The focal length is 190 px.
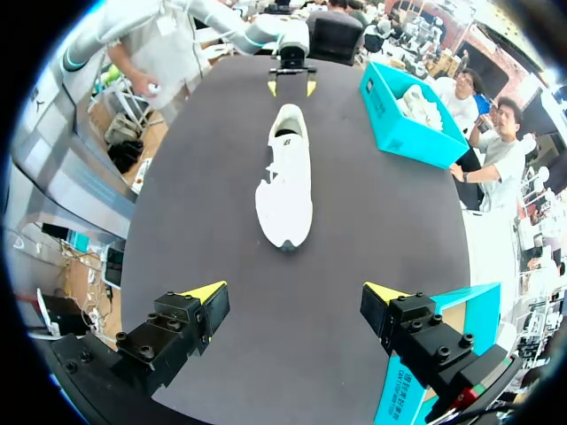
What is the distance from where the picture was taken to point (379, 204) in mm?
413

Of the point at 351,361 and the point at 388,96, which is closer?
the point at 351,361

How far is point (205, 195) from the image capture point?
0.380 metres

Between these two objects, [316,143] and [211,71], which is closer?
[316,143]

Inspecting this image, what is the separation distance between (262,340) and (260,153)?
41.0 centimetres

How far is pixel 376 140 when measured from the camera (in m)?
0.484

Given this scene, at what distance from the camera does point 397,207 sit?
416 mm

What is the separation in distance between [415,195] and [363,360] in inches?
17.09

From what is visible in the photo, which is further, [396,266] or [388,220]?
[388,220]

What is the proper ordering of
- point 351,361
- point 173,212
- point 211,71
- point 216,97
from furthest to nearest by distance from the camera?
point 211,71
point 216,97
point 173,212
point 351,361

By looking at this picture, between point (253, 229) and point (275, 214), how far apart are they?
74mm

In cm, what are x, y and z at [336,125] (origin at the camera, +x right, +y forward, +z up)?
(11.7, 48.7, 26.9)

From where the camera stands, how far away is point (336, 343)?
30.2 centimetres

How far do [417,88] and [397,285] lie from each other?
0.704 m

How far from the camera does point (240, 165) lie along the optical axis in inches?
16.24

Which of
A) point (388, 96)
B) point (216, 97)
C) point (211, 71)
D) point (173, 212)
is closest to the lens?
point (173, 212)

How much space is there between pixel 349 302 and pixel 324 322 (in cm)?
6.4

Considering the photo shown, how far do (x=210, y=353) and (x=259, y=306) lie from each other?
15.3 cm

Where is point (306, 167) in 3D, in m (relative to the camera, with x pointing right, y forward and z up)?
(0.019, 0.344, 0.095)

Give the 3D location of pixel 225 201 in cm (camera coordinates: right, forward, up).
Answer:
(-15.1, 37.9, 3.5)

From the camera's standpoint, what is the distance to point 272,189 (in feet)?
1.071

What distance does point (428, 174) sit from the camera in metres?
0.470

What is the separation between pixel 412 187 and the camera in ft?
1.456
